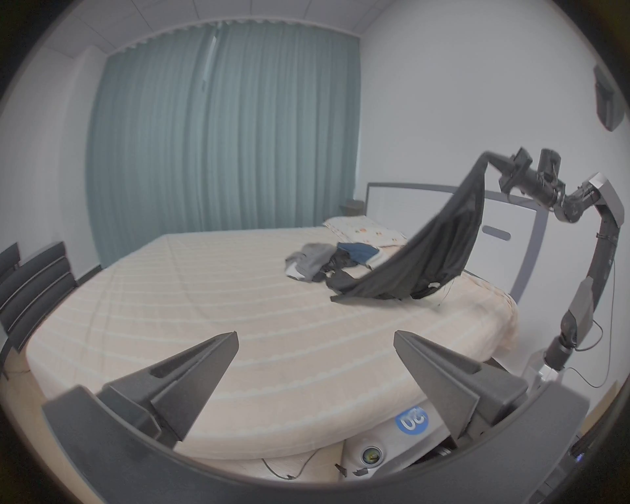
Of the surface at (216, 154) and the surface at (363, 183), the one farther from the camera is the surface at (363, 183).
Of the surface at (387, 222) and the surface at (363, 263), the one farther from the camera is the surface at (387, 222).
Of the surface at (400, 176) and the surface at (281, 211), the one farther from the camera is the surface at (281, 211).
By my estimate, the surface at (456, 146) is 2.2ft from the camera.
